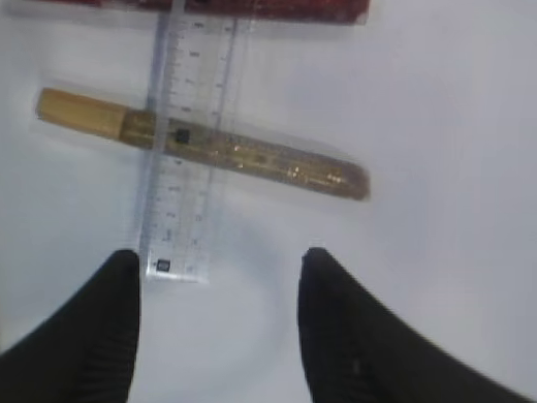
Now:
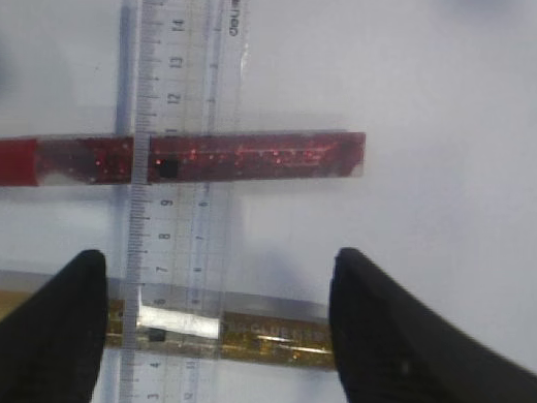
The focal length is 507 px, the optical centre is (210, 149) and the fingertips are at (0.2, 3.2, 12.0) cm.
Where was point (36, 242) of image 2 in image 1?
[95, 52]
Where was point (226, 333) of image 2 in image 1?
[237, 145]
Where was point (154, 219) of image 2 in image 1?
[187, 38]
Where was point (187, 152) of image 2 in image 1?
out of view
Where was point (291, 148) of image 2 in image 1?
out of view
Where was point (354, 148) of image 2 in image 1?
out of view
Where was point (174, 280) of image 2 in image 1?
[198, 92]
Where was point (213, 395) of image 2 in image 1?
[222, 196]
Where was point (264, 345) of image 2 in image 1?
[268, 160]
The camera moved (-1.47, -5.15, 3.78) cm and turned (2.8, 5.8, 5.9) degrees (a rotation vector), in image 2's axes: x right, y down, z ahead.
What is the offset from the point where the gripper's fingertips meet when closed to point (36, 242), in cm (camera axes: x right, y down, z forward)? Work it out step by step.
Same point in image 1: (95, 52)
Lens distortion: small
Without the rotation = (95, 52) rotated by (-2.8, -5.8, -5.9) degrees = (32, 90)
Parallax in y = 90 − 242 = -152 px
Pixels from centre = 90 − 149 = -59 px
Depth = (focal length × move down − pixels from centre × move ahead) ÷ parallax = (507 × (-5.15) − (-59) × 3.78) ÷ (-152) = (-2611.05 − (-223.02)) ÷ (-152) = -2388.03 ÷ (-152) = 15.7 cm
Right of the camera = (x − centre x) × depth ÷ focal length = (36 − 210) × 15.7 ÷ 507 = -5.4 cm
Down from the camera = (y − centre y) × depth ÷ focal length = (242 − 149) × 15.7 ÷ 507 = 2.9 cm
Offset = (right, down, depth) − fingertips = (-5.4, 2.9, 15.7) − (0.2, 3.2, 12.0) = (-5.6, -0.3, 3.7) cm
Between the fingers? no
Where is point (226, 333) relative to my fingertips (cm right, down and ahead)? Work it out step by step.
Same point in image 1: (237, 145)
Lens distortion: small
Without the rotation = (237, 145) rotated by (-2.8, -5.8, -5.9) degrees = (186, 170)
Parallax in y = 170 − 333 = -163 px
Pixels from centre = 170 − 149 = 21 px
Depth = (focal length × move down − pixels from centre × move ahead) ÷ parallax = (507 × (-5.15) − 21 × 3.78) ÷ (-163) = (-2611.05 − 79.38) ÷ (-163) = -2690.43 ÷ (-163) = 16.5 cm
Right of the camera = (x − centre x) × depth ÷ focal length = (226 − 210) × 16.5 ÷ 507 = 0.5 cm
Down from the camera = (y − centre y) × depth ÷ focal length = (333 − 149) × 16.5 ÷ 507 = 6.0 cm
Offset = (right, down, depth) − fingertips = (0.5, 6.0, 16.5) − (0.2, 3.2, 12.0) = (0.3, 2.8, 4.5) cm
Between the fingers? no
